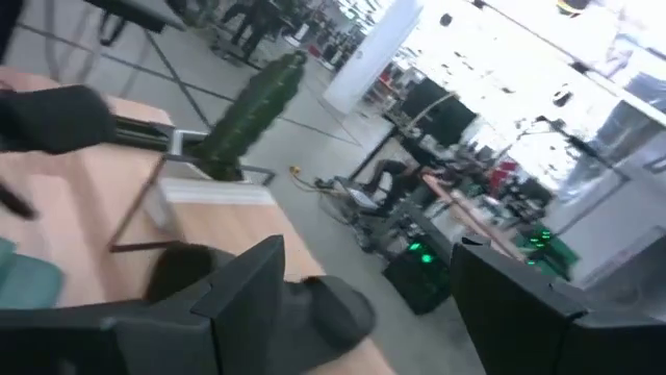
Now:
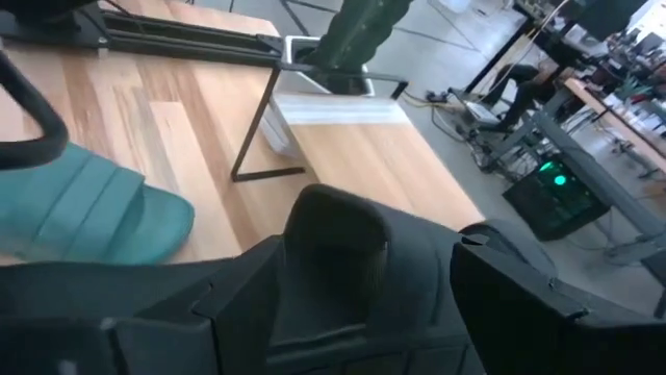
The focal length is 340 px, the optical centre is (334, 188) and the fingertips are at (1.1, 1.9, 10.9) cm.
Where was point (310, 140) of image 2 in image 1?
[187, 215]
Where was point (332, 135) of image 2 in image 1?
[207, 213]
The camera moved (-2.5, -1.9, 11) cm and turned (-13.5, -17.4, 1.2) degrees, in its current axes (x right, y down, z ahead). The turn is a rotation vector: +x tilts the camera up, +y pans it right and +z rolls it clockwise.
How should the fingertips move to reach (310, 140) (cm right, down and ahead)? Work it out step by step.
Match in image 1: (187, 215)
Lens distortion: small, but the shift is too small to rely on once the turn is undone
Estimated depth ≈ 33.5 cm
Right of the camera = (x - centre x) * depth / focal length = (310 - 334) * 33.5 / 340 = -2.4 cm
Down from the camera = (y - centre y) * depth / focal length = (140 - 188) * 33.5 / 340 = -4.7 cm
Offset = (right, down, depth) - fingertips = (-2.4, -4.7, 33.5) - (1.1, 1.9, 10.9) = (-3.5, -6.6, 22.6) cm
Between the fingers? no
